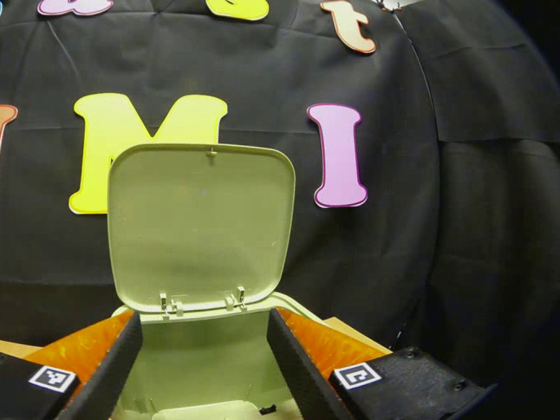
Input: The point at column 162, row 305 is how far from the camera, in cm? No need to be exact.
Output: 22 cm
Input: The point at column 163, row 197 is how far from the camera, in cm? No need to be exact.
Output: 21 cm
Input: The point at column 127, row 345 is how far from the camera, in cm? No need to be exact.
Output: 10 cm
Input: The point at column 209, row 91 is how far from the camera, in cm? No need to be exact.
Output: 53 cm
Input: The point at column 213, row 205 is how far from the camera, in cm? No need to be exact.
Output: 23 cm
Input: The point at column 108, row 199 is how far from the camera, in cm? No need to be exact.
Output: 18 cm
